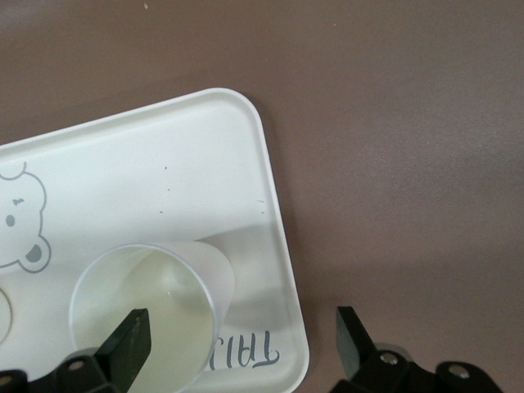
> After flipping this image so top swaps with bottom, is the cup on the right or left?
left
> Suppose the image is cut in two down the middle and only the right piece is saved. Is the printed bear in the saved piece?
no
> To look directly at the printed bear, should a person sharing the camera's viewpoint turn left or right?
left
